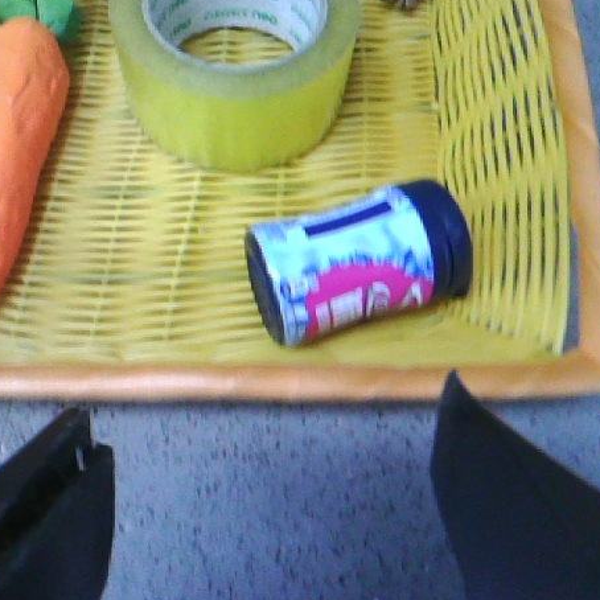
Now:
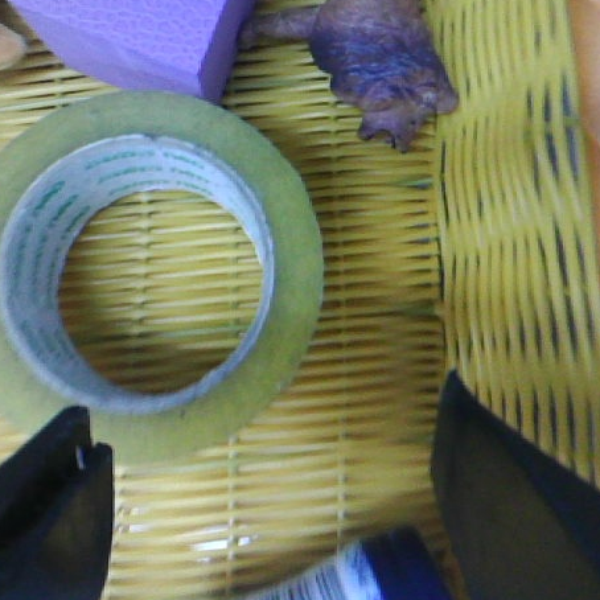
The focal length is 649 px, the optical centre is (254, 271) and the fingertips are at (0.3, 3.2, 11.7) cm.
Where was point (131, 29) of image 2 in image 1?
out of view
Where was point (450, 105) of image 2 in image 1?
out of view
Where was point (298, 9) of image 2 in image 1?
out of view
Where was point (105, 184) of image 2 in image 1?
out of view
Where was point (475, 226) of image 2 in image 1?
[460, 40]
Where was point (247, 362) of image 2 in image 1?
[307, 52]
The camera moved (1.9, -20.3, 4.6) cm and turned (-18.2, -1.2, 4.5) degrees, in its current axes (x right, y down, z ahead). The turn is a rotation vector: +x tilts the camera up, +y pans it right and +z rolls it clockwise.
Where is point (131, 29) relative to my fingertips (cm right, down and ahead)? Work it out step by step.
Same point in image 1: out of view, so can't triangulate
Estimated depth ≈ 19.3 cm
Right of the camera = (x - centre x) * depth / focal length = (131 - 254) * 19.3 / 649 = -3.7 cm
Down from the camera = (y - centre y) * depth / focal length = (29 - 271) * 19.3 / 649 = -7.2 cm
Offset = (right, down, depth) - fingertips = (-3.7, -7.2, 19.3) - (0.3, 3.2, 11.7) = (-4.0, -10.4, 7.6) cm
Would the fingertips close on that exact spot? no
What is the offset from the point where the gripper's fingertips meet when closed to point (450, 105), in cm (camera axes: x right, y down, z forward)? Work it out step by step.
Same point in image 1: out of view, so can't triangulate
Estimated depth ≈ 22.8 cm
Right of the camera = (x - centre x) * depth / focal length = (450 - 254) * 22.8 / 649 = 6.9 cm
Down from the camera = (y - centre y) * depth / focal length = (105 - 271) * 22.8 / 649 = -5.8 cm
Offset = (right, down, depth) - fingertips = (6.9, -5.8, 22.8) - (0.3, 3.2, 11.7) = (6.6, -9.0, 11.1) cm
Would the fingertips close on that exact spot? no
